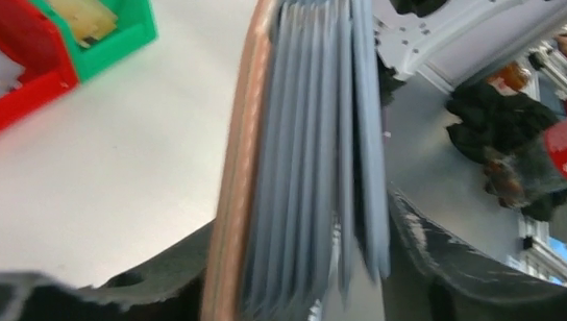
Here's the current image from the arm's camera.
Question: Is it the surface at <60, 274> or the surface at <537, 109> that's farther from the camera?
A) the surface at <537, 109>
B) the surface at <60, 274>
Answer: A) the surface at <537, 109>

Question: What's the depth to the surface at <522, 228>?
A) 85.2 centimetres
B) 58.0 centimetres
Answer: A) 85.2 centimetres

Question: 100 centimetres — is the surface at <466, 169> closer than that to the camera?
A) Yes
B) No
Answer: A) Yes

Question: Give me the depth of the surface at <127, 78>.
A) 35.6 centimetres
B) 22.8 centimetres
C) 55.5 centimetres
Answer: C) 55.5 centimetres

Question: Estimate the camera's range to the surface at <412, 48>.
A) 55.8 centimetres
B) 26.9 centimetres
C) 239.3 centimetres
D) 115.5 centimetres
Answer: A) 55.8 centimetres

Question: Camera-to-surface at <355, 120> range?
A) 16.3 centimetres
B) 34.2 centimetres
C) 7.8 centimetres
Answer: C) 7.8 centimetres

